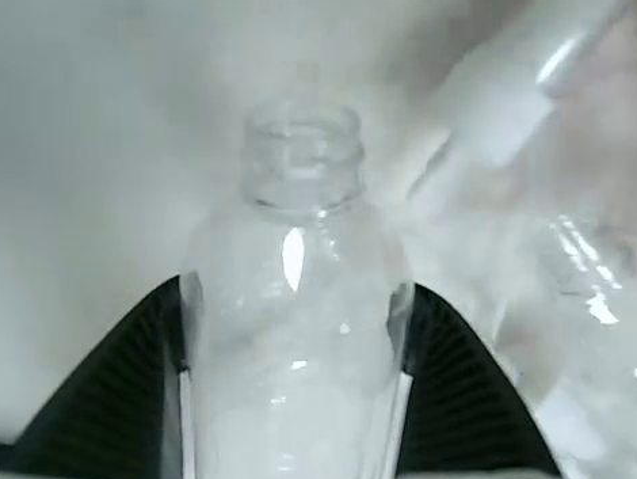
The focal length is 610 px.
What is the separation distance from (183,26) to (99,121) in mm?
31

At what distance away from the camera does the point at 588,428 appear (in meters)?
0.190

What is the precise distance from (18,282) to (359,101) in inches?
4.11

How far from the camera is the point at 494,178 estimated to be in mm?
157

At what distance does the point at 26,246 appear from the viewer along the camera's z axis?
162 mm

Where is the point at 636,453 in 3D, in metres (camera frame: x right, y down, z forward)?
(0.100, 0.067, 0.195)

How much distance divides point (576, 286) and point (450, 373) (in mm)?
79

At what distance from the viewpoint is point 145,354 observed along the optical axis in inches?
4.36

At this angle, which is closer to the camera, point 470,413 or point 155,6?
point 470,413

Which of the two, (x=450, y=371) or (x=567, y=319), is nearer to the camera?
(x=450, y=371)

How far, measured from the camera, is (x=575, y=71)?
0.478ft

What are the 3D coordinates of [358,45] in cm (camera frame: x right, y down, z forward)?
(0.9, -4.5, 14.2)

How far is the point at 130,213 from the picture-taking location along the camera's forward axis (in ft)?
0.523

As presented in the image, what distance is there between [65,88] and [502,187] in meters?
0.111

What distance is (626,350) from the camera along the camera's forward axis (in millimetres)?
180

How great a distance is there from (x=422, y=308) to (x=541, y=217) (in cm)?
5.2

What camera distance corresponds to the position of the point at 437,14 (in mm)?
140

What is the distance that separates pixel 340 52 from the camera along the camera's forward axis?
0.143 metres

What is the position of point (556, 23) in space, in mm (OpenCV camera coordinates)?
(54, -49, 141)

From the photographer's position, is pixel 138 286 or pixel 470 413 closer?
pixel 470 413
